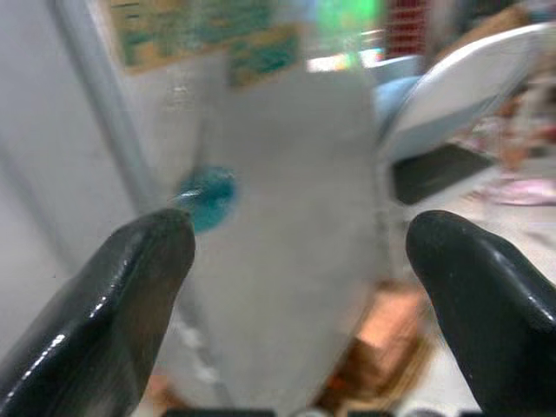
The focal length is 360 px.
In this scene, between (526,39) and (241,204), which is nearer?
(241,204)

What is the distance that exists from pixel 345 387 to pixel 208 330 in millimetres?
589

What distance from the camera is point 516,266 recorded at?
0.068 metres

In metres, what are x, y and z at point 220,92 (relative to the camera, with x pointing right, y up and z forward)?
(-0.058, 0.110, 0.341)

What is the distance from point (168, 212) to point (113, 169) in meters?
0.255

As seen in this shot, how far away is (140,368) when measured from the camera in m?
0.071

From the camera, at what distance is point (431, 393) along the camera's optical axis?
2.757 ft

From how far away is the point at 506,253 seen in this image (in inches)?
2.80

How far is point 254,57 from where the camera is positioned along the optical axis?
0.363 meters

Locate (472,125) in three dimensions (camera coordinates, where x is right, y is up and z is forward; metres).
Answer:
(0.503, 0.215, 0.932)

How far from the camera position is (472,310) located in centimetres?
7.5

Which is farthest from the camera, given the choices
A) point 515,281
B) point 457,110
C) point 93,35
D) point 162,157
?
point 457,110

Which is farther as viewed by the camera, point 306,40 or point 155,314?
point 306,40

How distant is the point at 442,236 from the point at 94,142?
30.1 cm

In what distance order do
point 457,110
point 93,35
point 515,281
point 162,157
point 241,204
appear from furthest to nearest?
point 457,110, point 241,204, point 162,157, point 93,35, point 515,281

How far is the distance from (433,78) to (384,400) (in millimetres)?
699

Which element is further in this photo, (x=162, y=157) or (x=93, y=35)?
(x=162, y=157)

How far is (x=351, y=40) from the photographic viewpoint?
50.5cm

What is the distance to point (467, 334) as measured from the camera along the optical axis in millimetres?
77

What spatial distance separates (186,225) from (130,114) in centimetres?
22.4

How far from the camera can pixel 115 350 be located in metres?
0.061

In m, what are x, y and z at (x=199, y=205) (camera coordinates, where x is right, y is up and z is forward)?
(-0.081, 0.002, 0.354)

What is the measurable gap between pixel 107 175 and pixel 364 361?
2.340 ft
